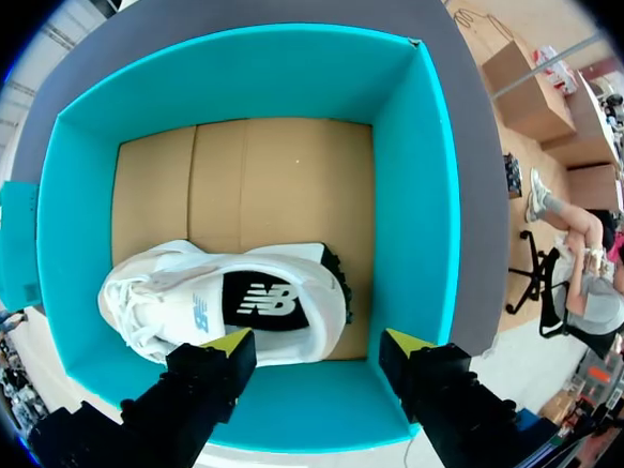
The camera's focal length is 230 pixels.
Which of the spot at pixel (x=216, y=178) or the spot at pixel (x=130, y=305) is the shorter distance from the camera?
spot at pixel (x=130, y=305)
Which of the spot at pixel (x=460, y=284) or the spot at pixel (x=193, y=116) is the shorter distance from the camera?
spot at pixel (x=193, y=116)
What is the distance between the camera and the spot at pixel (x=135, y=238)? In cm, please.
23.0
